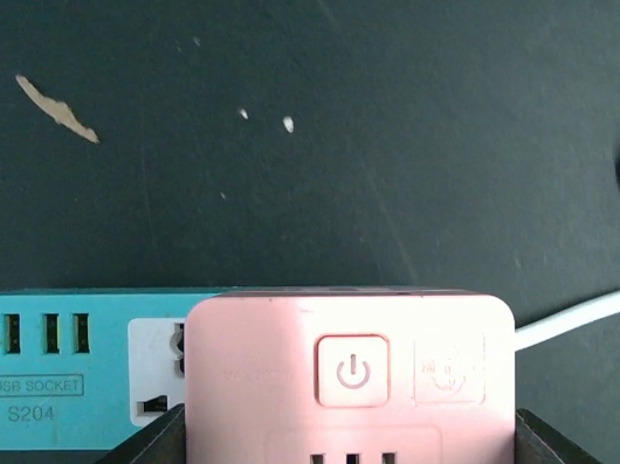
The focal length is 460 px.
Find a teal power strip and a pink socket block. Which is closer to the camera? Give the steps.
Teal power strip: pixel (52, 348), depth ≈ 14.4 cm
Pink socket block: pixel (351, 411), depth ≈ 8.1 cm
Compare the depths: 8.1 < 14.4
Answer: pink socket block
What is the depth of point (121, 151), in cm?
17.6
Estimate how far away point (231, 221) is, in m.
0.17
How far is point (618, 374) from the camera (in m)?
0.17
